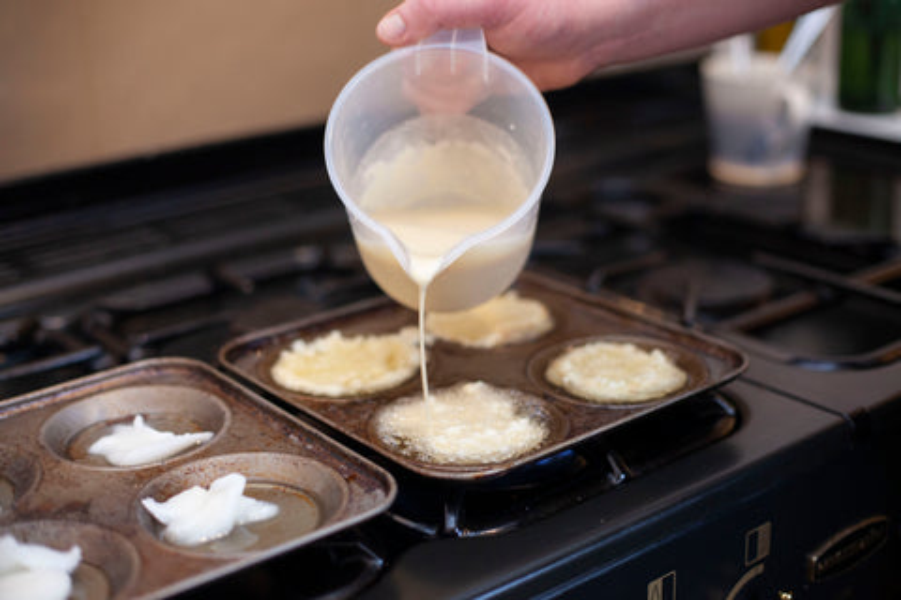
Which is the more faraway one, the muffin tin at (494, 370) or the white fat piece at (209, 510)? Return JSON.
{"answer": "muffin tin"}
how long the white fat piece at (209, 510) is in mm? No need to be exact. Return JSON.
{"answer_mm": 58}
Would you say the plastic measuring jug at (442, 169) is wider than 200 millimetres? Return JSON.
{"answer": false}
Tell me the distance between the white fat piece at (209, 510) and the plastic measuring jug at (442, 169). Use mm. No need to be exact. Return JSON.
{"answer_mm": 274}
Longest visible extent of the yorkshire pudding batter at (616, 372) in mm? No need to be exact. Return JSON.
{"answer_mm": 81}
